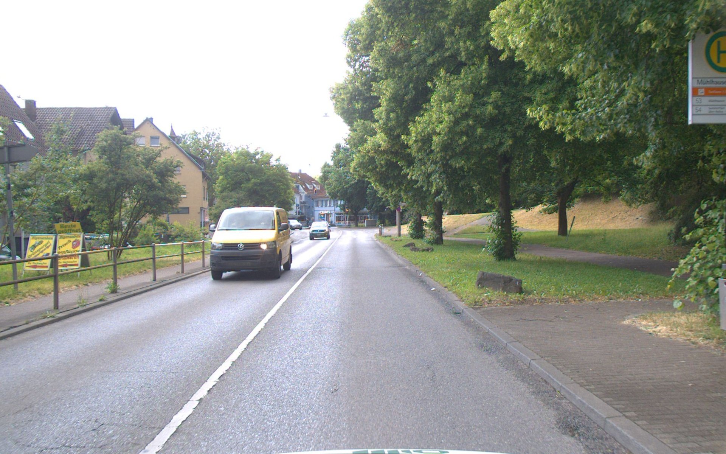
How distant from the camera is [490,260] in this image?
20.4 metres

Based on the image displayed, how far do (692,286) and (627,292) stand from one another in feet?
11.9

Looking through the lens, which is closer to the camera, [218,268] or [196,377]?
[196,377]

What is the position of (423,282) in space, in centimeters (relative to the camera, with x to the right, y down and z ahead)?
(140, 144, 1561)

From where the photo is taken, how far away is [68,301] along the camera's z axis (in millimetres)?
11659

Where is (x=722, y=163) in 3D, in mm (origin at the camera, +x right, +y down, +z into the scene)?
(4762, -771, 8216)

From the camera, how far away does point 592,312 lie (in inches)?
378

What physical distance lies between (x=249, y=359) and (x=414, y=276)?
1059 centimetres

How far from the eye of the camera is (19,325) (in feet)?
29.4

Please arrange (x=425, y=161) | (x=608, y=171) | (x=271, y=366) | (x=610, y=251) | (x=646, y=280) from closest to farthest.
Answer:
1. (x=271, y=366)
2. (x=646, y=280)
3. (x=425, y=161)
4. (x=608, y=171)
5. (x=610, y=251)

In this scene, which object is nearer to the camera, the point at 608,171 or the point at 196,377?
the point at 196,377

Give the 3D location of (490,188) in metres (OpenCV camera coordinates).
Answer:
(4.47, -1.21, 22.46)

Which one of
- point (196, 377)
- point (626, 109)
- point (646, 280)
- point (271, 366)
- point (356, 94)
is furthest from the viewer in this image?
point (356, 94)

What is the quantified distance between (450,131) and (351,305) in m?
6.45

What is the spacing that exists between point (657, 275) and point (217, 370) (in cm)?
1134

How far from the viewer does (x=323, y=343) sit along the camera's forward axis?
7937mm

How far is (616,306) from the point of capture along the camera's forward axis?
10106mm

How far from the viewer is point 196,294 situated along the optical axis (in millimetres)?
13233

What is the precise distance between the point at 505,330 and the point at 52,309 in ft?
25.2

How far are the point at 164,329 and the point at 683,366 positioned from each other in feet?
22.1

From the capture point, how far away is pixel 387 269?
19.4 metres

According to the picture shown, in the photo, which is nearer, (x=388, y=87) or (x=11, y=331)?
(x=11, y=331)

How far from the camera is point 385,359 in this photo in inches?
276
